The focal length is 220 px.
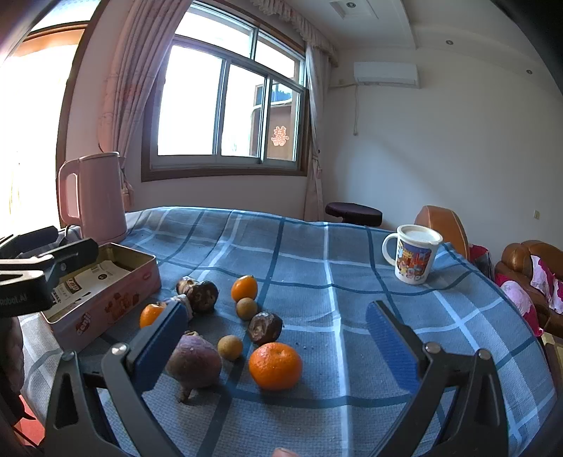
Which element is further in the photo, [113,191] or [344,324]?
[113,191]

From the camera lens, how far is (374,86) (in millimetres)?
1880

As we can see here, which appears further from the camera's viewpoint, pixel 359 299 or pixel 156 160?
pixel 156 160

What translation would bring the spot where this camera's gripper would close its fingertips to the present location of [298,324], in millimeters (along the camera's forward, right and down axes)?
(121, 28, 67)

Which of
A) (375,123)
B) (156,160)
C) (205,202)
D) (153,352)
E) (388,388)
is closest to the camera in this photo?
(153,352)

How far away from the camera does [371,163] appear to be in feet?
7.359

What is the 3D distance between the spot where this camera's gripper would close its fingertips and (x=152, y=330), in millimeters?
76

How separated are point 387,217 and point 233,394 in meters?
2.563

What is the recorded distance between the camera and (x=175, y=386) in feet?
0.478

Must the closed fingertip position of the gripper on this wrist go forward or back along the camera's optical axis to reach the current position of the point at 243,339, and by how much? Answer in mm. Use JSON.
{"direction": "forward", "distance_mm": 91}

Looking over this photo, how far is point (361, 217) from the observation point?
1999 mm

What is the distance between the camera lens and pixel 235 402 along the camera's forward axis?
0.142m

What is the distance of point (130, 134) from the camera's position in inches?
32.53

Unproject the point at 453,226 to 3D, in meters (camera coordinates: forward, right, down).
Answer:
(0.981, 1.094, -0.089)

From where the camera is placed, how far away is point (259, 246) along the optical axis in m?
0.453

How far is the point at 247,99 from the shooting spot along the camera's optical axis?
5.285 ft

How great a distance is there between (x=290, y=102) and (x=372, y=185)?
135.5 cm

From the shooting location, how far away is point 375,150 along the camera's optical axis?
216.4 cm

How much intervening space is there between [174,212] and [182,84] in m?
1.220

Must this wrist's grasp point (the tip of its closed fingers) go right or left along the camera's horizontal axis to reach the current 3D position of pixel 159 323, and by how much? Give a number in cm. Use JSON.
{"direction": "left", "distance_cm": 5.3}

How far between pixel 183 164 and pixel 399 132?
2.226m

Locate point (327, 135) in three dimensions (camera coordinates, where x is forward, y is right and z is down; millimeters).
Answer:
(2469, 675, -1354)

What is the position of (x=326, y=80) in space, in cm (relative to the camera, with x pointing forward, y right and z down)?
(207.6, 64.2, -199.7)

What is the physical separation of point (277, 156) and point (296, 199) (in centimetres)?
55.2

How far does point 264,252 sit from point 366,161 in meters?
2.352

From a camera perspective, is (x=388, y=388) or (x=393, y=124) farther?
(x=393, y=124)

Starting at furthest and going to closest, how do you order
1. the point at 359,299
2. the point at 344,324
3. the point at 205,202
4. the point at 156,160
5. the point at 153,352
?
the point at 205,202
the point at 156,160
the point at 359,299
the point at 344,324
the point at 153,352
